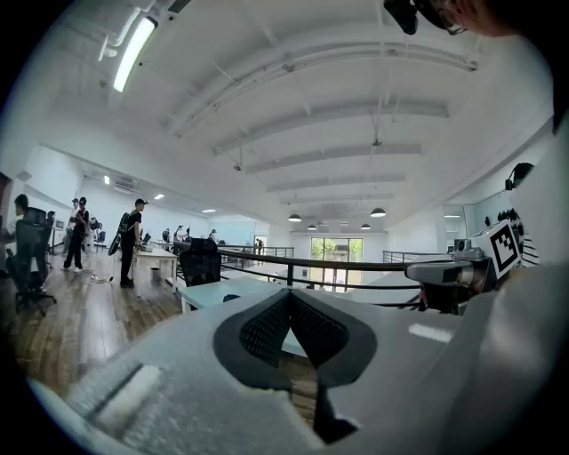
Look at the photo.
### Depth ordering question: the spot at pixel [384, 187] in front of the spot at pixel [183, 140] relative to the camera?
No

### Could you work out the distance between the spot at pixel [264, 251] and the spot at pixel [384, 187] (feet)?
18.0ft

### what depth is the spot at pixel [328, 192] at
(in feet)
18.0ft

